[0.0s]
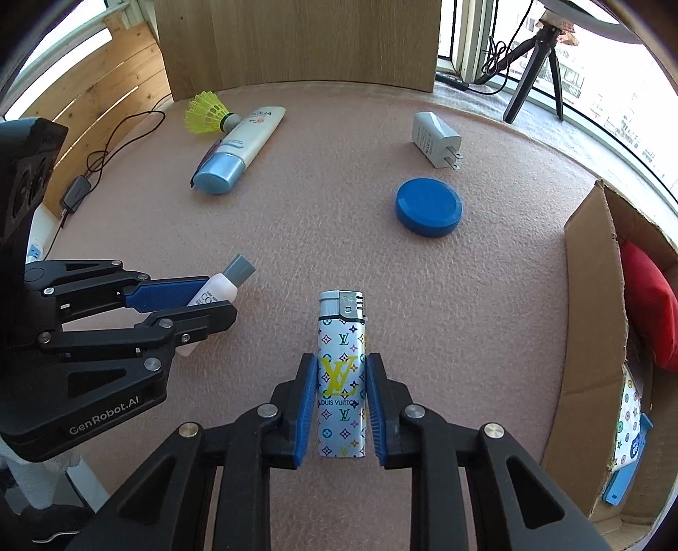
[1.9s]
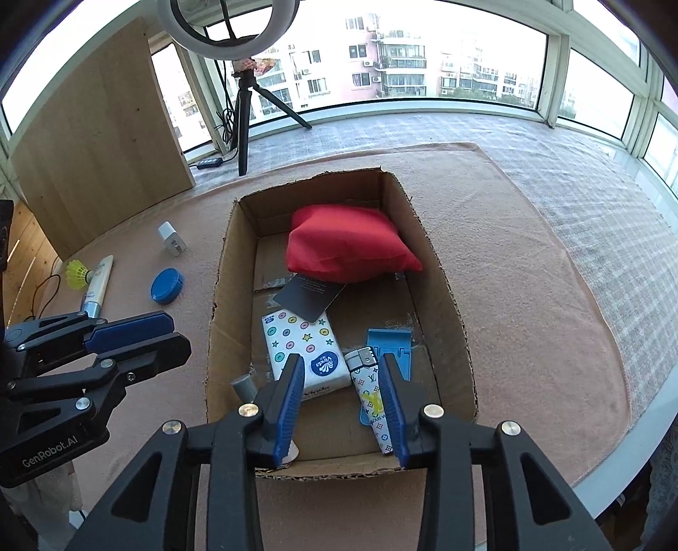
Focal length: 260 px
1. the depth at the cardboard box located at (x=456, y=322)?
about 158 millimeters
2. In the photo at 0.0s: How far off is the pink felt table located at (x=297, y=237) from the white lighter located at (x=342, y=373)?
about 111 millimeters
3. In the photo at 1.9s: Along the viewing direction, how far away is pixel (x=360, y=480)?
about 163 millimeters
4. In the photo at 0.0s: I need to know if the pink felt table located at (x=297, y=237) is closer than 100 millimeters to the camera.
no
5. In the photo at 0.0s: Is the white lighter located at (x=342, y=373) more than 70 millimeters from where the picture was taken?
yes
